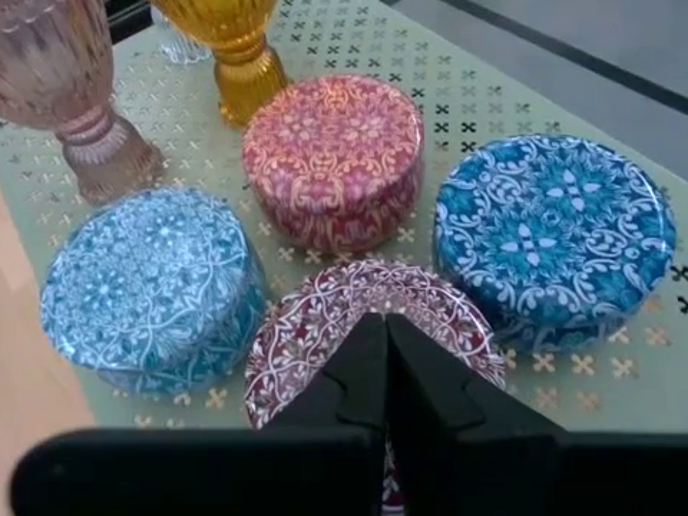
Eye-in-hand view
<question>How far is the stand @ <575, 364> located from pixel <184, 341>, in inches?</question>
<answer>4.2 in</answer>
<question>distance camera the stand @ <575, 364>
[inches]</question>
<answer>5.2 in</answer>
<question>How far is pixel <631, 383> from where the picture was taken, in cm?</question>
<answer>12.8 cm</answer>
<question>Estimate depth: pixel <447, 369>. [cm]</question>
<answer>7.6 cm</answer>
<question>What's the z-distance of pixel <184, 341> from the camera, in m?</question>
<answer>0.114 m</answer>
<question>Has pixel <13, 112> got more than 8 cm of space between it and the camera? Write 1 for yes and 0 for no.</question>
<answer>1</answer>
